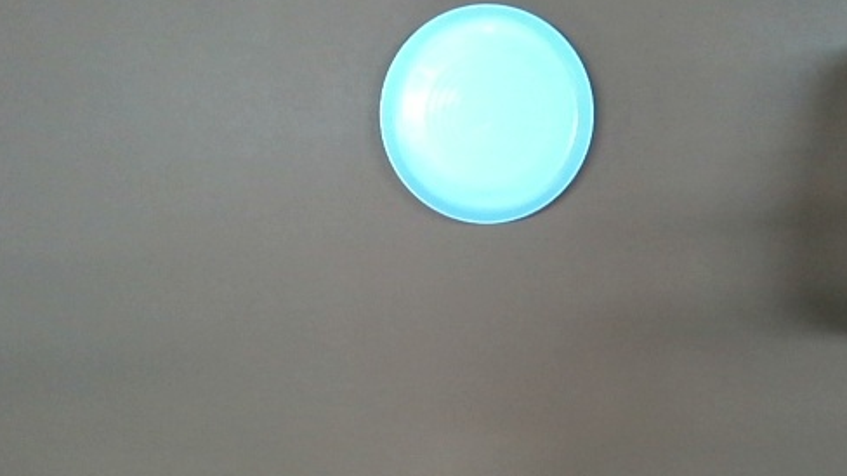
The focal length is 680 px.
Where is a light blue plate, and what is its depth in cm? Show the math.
Location: (486, 96)
Edges: (486, 6), (486, 223)
Span in the image = 223 - 6 = 217 px
Real span ≈ 18.5 cm
Distance = focal length · real span / span in the image = 680 · 18.5 / 217 = 58.0 cm
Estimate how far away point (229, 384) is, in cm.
65.5
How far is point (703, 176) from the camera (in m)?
0.598
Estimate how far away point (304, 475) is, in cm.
66.9
